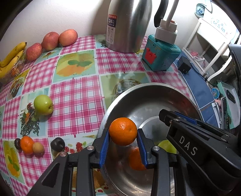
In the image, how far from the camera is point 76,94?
0.170 meters

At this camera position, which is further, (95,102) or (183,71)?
(183,71)

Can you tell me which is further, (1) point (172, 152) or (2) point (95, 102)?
(2) point (95, 102)

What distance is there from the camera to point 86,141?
0.138m

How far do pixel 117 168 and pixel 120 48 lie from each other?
0.958 ft

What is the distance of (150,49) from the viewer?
197mm

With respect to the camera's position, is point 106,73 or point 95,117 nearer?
point 95,117

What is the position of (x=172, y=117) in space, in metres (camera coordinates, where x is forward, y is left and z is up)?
(0.111, -0.068, -0.015)

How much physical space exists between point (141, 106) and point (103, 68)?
0.127 metres

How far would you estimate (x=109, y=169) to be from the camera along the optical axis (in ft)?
0.343

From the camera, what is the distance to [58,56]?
0.690 ft

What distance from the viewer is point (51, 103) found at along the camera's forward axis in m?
0.132

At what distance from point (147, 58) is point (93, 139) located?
0.776ft

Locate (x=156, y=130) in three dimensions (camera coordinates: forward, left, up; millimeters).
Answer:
(165, -66, -47)

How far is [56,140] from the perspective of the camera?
11.1 cm

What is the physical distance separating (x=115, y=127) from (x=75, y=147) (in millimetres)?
89

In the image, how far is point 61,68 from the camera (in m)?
0.189

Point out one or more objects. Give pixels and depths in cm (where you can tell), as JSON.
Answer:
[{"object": "green apple", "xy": [43, 104], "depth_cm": 11.8}, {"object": "black adapter", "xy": [184, 64], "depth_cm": 23.5}, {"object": "large steel bowl", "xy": [150, 89], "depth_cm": 17.0}, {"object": "teal box", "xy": [161, 55], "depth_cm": 18.0}, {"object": "small tan fruit", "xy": [38, 148]}, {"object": "steel thermos", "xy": [128, 25]}]
